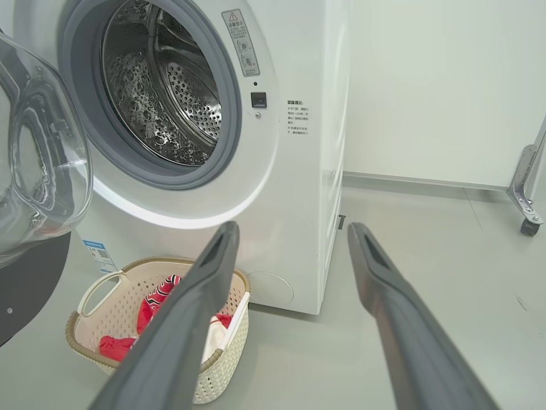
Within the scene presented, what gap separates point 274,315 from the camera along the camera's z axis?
0.564 m

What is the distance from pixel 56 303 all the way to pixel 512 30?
4.131 feet

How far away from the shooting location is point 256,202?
0.427 meters

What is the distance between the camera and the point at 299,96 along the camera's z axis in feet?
1.127

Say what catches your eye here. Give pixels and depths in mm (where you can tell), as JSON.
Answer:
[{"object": "washing machine", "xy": [294, 188], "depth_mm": 397}, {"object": "red clothes", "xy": [154, 299]}, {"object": "white partition", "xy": [527, 222], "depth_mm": 742}, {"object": "cream basket", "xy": [118, 341], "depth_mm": 451}]

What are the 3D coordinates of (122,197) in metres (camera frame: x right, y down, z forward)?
(-0.283, -0.013, 0.539)

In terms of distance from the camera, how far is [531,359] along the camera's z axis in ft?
1.446

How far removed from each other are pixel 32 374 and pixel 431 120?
1.114 metres

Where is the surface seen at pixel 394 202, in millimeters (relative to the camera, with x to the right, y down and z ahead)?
(409, -8, 937)

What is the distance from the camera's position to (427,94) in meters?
0.806

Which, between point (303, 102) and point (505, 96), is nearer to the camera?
point (303, 102)

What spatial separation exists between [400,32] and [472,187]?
521 mm

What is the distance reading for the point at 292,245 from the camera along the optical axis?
0.449m

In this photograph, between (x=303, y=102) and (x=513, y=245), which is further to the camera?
(x=513, y=245)

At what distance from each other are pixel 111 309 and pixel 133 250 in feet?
0.417

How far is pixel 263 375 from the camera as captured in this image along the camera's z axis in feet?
1.492

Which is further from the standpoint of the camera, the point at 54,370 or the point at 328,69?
the point at 54,370

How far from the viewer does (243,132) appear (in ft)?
1.326
